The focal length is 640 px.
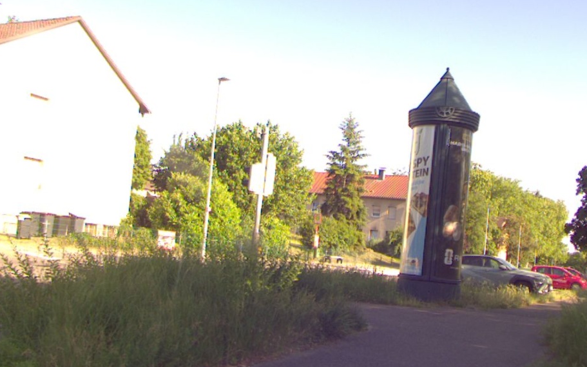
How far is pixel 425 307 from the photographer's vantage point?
13.7m

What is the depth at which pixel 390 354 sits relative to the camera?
6.96m

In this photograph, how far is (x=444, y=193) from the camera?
47.8 feet

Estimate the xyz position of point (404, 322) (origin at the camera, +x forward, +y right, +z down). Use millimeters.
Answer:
(10171, 1816, 2180)

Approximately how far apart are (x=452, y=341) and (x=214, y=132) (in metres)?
32.1

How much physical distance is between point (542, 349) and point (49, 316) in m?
6.17

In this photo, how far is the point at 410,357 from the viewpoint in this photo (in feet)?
22.7

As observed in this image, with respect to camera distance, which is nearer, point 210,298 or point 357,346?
point 210,298

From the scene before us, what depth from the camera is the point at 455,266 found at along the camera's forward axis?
48.0 ft

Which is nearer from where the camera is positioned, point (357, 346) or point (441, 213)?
point (357, 346)

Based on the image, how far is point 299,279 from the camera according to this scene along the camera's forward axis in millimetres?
7978

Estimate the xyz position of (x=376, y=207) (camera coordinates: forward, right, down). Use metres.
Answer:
(74.17, 9.82, 2.69)

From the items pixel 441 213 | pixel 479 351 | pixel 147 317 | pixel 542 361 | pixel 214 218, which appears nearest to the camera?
pixel 147 317

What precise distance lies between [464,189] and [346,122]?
40.6 meters

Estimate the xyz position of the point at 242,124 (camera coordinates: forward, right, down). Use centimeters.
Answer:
(3736, -286, -325)

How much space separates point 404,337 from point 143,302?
376cm

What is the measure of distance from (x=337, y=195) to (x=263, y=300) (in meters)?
48.6

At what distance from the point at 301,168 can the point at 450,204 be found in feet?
83.0

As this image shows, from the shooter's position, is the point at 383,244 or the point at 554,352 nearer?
the point at 554,352

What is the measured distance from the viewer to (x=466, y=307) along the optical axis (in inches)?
560

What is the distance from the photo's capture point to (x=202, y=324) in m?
6.03

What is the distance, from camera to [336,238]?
158ft

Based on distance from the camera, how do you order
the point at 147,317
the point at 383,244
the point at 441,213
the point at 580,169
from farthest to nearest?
the point at 383,244 > the point at 580,169 > the point at 441,213 > the point at 147,317
